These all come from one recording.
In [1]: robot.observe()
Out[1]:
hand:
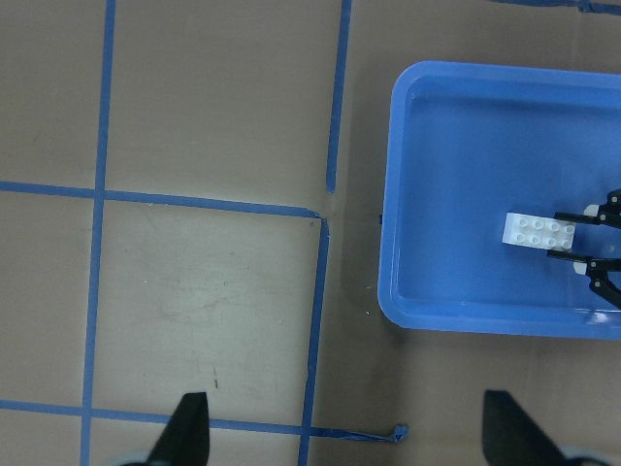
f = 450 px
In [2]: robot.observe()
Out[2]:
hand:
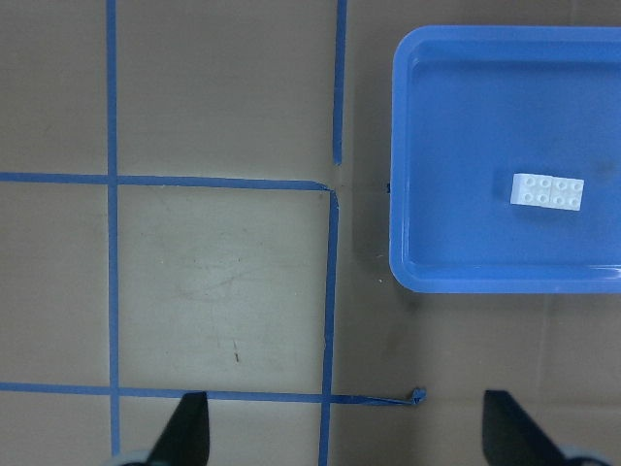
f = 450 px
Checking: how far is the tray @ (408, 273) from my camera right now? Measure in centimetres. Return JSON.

{"estimate_cm": 46.3}

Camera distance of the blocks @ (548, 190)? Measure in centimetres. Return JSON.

{"estimate_cm": 46.3}

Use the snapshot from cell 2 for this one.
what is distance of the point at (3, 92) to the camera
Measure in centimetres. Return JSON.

{"estimate_cm": 48.2}

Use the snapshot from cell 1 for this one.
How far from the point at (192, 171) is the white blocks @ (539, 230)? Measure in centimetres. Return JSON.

{"estimate_cm": 36.5}

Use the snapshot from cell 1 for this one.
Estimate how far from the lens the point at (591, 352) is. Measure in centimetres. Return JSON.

{"estimate_cm": 49.3}

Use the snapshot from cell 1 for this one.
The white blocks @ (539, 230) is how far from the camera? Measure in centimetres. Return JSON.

{"estimate_cm": 46.1}

